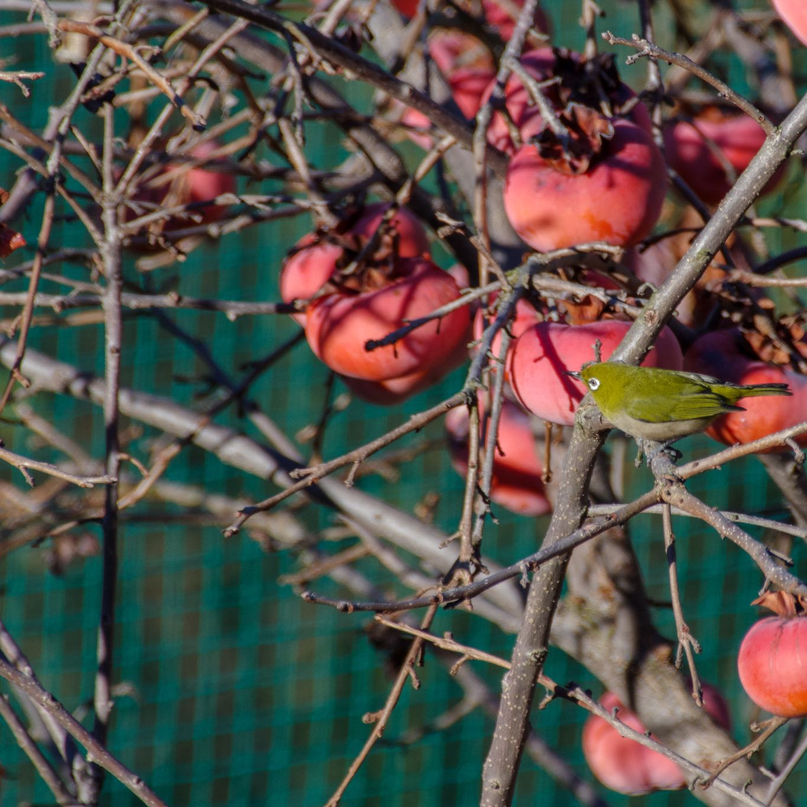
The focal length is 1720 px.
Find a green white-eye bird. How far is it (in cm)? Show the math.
Pixel: (665, 398)
Opposite edges: (568, 374), (788, 394)
Size in the image = sqrt((788 - 568)^2 + (394 - 374)^2) = 221 px
Actual size ≈ 11.3 cm
Distance = focal length * actual size / size in the image = 1720 * 11.3 / 221 = 87.9 cm
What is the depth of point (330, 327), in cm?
92.5
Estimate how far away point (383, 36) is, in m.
1.09
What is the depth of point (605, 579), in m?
1.03
